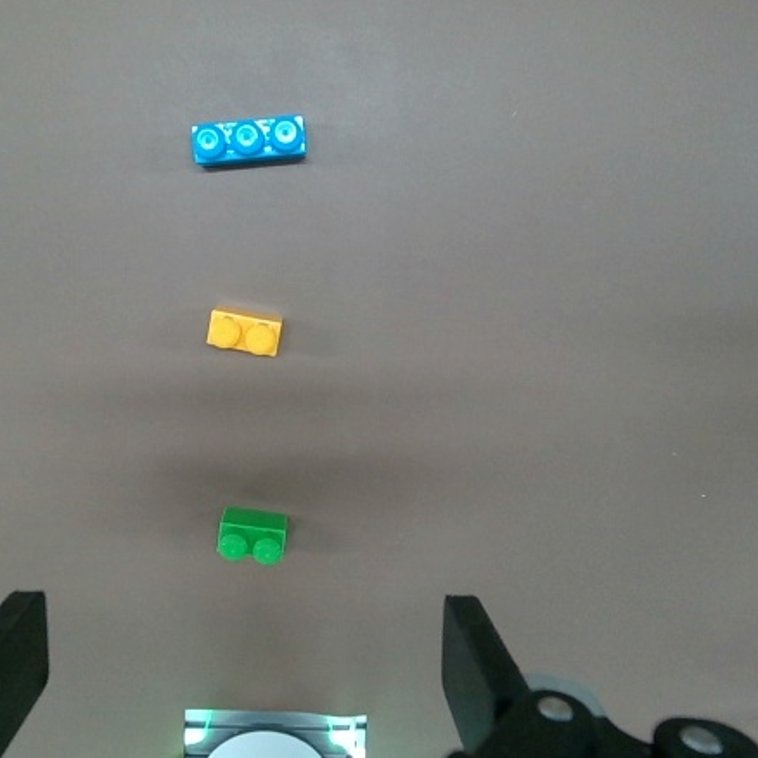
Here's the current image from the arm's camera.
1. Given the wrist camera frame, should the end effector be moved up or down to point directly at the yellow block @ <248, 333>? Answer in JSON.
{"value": "up"}
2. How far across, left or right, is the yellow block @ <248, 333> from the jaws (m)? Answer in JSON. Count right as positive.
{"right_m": -0.028}
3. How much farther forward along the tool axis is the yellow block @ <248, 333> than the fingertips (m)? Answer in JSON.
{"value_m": 0.435}
